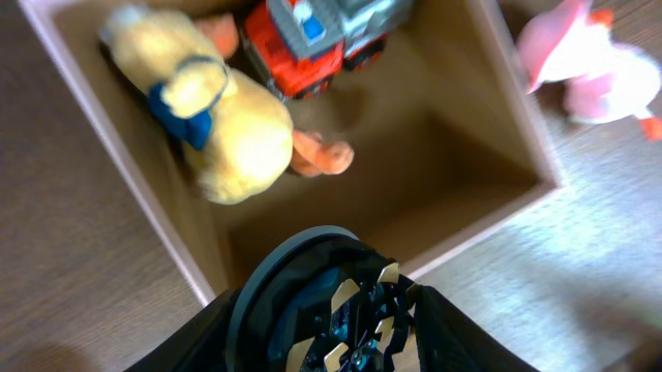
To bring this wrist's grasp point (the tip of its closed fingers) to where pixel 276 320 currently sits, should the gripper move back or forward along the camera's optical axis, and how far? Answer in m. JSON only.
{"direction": "back", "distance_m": 0.017}

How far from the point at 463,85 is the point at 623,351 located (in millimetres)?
309

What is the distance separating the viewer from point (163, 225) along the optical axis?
15.0 centimetres

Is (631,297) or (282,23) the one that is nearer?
(282,23)

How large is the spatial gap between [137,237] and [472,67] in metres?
0.252

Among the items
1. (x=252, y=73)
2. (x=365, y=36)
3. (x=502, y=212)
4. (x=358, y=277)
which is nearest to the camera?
(x=358, y=277)

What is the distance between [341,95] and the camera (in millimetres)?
255

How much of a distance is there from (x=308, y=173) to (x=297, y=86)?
0.061 meters

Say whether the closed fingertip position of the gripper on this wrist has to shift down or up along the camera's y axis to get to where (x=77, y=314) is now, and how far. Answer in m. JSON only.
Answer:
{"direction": "down", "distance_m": 0.059}

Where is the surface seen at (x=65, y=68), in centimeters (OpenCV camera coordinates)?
(-11.1, -4.9, 13.8)

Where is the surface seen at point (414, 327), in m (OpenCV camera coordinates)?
(0.023, 0.040, 0.095)

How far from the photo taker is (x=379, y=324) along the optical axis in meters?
0.087

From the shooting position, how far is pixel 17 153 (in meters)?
0.228

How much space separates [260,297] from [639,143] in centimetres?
37.1

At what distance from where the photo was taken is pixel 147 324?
249mm

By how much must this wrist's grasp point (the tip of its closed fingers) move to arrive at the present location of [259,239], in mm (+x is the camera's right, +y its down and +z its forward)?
(-55, 6, 159)

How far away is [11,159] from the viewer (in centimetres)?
22.8

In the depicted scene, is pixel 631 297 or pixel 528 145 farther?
pixel 631 297

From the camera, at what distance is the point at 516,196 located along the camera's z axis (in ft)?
0.593

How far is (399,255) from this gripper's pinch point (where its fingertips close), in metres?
0.101

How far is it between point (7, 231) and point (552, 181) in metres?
0.347

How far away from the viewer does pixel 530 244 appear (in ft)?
0.955

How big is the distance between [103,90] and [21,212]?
0.146 metres

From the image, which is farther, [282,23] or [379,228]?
[379,228]

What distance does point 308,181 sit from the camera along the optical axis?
0.256m

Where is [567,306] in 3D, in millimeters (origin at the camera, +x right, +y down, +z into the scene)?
(212, 109, 301)

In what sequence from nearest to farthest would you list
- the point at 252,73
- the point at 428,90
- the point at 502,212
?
the point at 502,212 → the point at 252,73 → the point at 428,90
